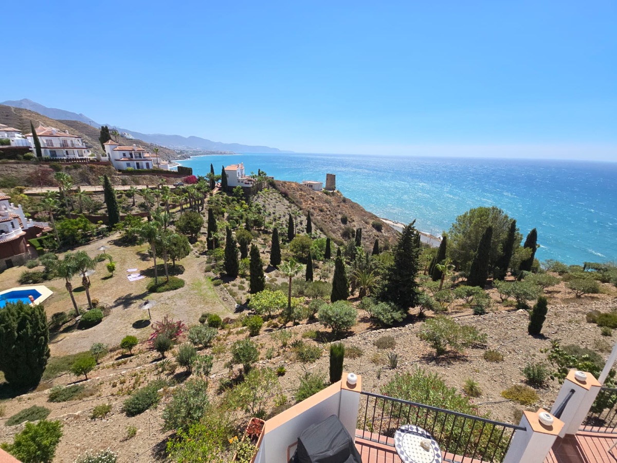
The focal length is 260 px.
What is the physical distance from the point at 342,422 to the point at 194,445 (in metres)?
3.38

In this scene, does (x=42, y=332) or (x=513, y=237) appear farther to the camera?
(x=513, y=237)

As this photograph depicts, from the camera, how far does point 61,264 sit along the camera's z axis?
61.9 feet

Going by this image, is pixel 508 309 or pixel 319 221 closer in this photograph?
pixel 508 309

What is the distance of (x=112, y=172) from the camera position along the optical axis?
49094 millimetres

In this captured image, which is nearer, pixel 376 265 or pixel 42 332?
pixel 42 332

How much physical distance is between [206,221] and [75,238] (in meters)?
16.6

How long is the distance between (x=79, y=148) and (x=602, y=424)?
241ft

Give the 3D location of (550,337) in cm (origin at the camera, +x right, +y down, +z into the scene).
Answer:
(1218, 532, 1316)

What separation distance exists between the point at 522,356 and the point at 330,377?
8833 mm

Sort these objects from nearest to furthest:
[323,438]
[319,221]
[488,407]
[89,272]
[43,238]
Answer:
[323,438], [488,407], [89,272], [43,238], [319,221]

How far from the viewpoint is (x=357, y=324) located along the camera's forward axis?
17.0 meters

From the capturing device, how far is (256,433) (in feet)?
19.5

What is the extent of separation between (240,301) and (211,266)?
8.68 metres

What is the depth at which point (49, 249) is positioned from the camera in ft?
95.7

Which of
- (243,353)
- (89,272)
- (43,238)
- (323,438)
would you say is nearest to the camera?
(323,438)

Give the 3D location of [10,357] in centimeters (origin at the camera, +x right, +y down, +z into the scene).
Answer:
(-1389, 586, 1218)

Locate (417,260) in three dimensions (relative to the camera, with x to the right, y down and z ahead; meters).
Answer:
(7.48, 1.96, 17.97)

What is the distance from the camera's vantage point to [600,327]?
13.4m

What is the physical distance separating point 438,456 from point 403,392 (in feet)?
11.4

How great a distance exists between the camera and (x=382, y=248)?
53.9 meters

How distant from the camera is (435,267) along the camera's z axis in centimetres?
2723

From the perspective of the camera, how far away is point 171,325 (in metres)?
17.0
